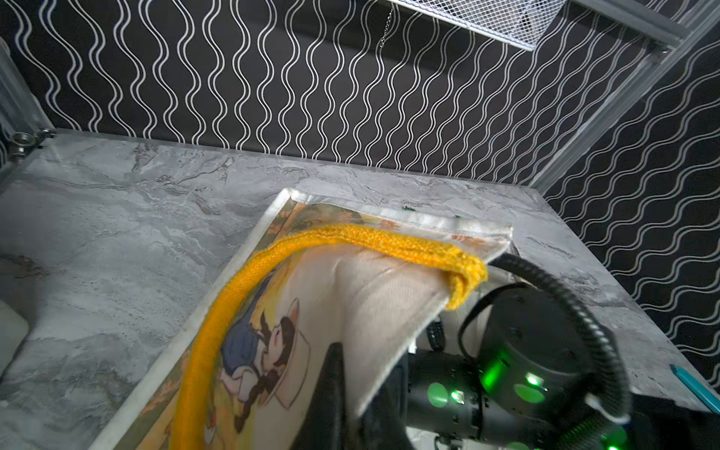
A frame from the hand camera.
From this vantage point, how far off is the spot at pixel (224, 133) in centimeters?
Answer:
50.7
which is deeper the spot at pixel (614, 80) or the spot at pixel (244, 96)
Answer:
spot at pixel (614, 80)
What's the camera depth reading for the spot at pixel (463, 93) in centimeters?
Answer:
54.4
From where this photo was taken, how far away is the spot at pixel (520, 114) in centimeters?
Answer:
60.6
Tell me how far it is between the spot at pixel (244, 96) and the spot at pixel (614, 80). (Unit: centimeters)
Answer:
83.0
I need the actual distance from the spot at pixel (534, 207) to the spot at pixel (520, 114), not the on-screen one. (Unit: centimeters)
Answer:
23.8
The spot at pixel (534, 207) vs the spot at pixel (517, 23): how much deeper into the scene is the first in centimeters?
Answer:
34.4
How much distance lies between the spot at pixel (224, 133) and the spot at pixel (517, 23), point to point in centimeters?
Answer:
51.9
